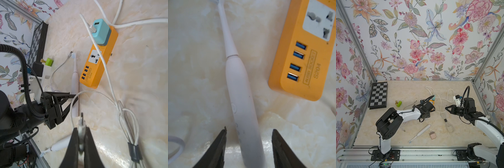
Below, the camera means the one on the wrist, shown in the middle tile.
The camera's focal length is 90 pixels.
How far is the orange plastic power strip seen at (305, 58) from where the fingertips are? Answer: Around 9.0 centimetres to the orange plastic power strip seen at (305, 58).
